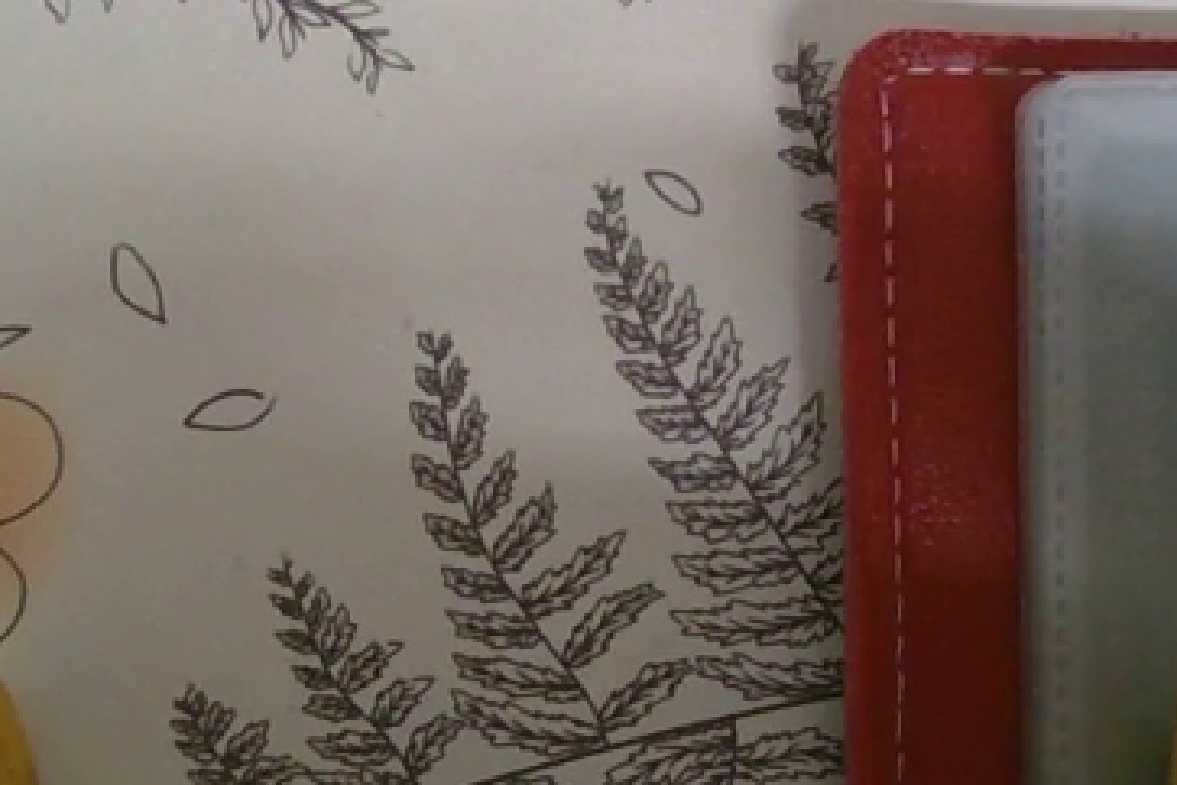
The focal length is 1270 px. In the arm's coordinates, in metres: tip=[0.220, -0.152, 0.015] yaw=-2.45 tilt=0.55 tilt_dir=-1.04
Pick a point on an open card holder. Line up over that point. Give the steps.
Open card holder: at (932, 553)
Going straight down, the gripper lands at: (637, 706)
Error right in the image ≈ 0.022 m
Error up in the image ≈ 0.012 m
Image right, in the arm's axes = (cos(yaw), sin(yaw)) = (cos(-2.45), sin(-2.45)) = (-0.770, -0.638)
Image up, in the arm's axes = (-sin(yaw), cos(yaw)) = (0.638, -0.770)
Move = error right · image right + error up · image up = 0.022 · (-0.770, -0.638) + 0.012 · (0.638, -0.770) = (-0.009, -0.023) m
Target = tip + move = (0.220, -0.152) + (-0.009, -0.023) = (0.211, -0.175) m
Length of the move = √((-0.009)² + (-0.023)²) = 0.025 m
Lined up to begin with (within 0.02 m)? 0.025 ≥ 0.02, so no
